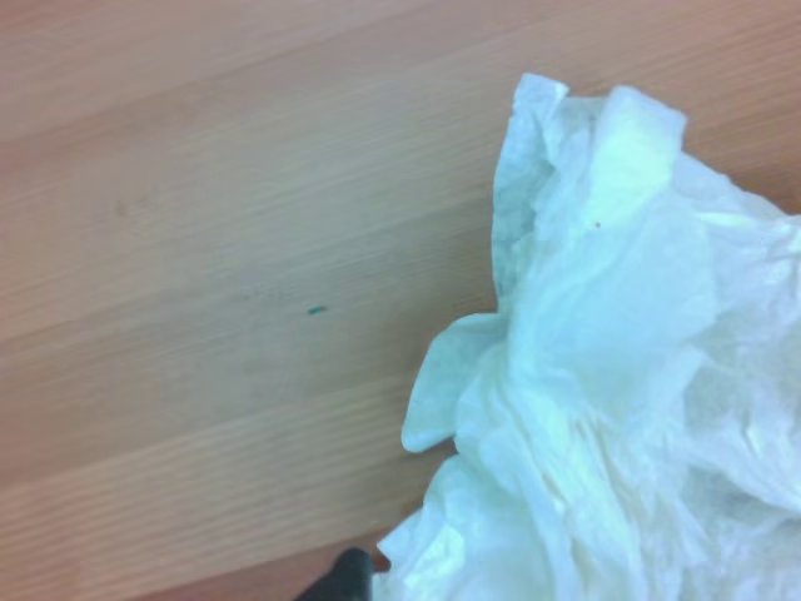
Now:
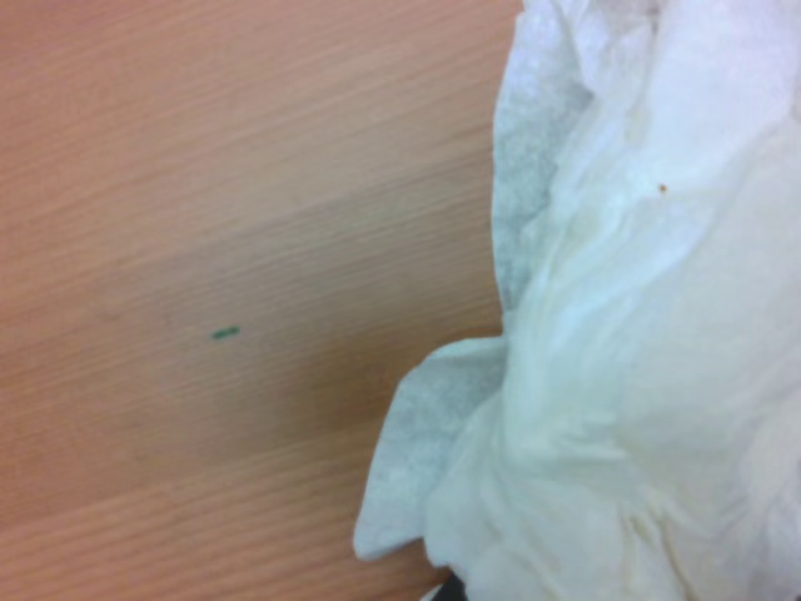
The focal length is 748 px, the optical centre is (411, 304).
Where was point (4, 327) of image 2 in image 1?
[201, 314]
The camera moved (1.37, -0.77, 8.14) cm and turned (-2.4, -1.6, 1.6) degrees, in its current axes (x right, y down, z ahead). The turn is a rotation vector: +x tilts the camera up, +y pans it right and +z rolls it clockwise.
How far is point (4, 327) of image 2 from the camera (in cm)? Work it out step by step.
Same point in image 1: (201, 314)
Lens distortion: small
Without the rotation = (201, 314) rotated by (2.4, 1.6, -1.6) degrees = (223, 288)
Parallax in x = 223 - 4 = 219 px
Pixels from centre = 223 - 411 = -188 px
Depth = (focal length · move right - pixels from centre · move ahead) / parallax = (748 · 1.37 - (-188) · 8.14) / 219 = (1024.76 - (-1530.32)) / 219 = 2555.08 / 219 = 11.7 cm
